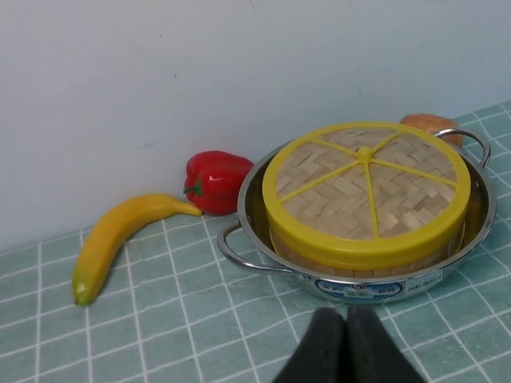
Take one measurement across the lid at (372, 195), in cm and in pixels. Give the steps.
Physical size ≈ 20.8 cm
Endpoints: (263, 195), (468, 195)
Size in the image = 468 - 263 = 205 px
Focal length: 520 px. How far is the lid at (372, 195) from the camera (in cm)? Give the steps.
Depth = focal length × physical size / size in the image = 520 × 20.8 / 205 = 52.8 cm
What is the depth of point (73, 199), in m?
0.618
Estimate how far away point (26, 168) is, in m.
0.574
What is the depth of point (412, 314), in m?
0.526
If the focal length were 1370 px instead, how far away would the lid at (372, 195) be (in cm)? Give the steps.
Depth = focal length × physical size / size in the image = 1370 × 20.8 / 205 = 139.0 cm
